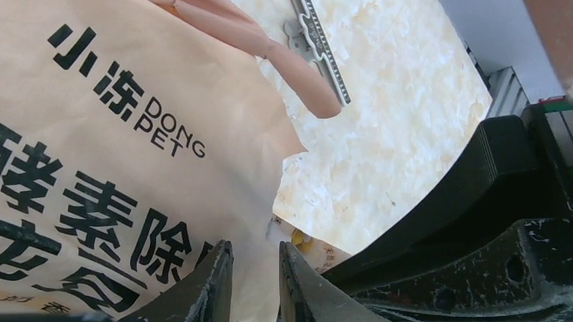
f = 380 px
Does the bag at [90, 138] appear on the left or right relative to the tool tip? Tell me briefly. Left!
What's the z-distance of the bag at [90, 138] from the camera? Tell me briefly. Looks like 11.8 cm.
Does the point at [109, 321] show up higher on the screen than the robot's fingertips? No.
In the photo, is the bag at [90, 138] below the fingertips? No.
